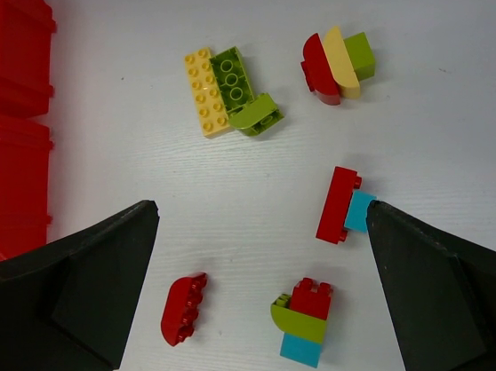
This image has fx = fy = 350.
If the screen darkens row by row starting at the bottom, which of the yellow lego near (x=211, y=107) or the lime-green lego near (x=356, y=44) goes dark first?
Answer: the yellow lego
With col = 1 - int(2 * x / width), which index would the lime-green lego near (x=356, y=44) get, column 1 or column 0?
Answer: column 0
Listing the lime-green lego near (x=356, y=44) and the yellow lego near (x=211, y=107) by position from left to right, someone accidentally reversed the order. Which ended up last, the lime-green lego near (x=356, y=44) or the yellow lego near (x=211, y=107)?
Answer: the yellow lego
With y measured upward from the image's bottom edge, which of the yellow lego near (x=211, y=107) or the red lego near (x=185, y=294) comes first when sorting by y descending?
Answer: the yellow lego
